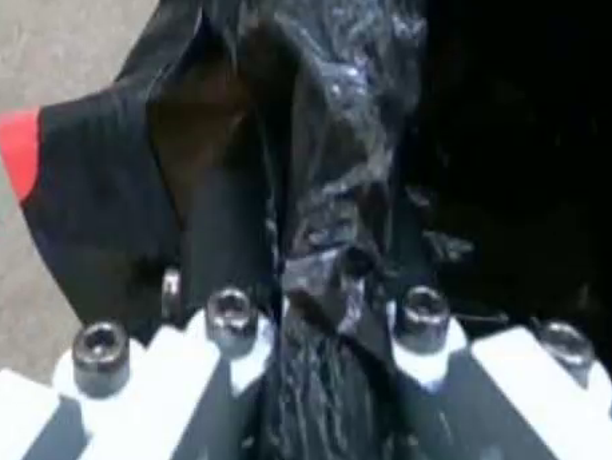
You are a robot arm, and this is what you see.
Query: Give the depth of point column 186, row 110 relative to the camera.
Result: About 13.4 centimeters.
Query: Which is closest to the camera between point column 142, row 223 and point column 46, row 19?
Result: Point column 142, row 223 is the nearer one.
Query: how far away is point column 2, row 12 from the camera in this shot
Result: Close to 49.3 centimeters.
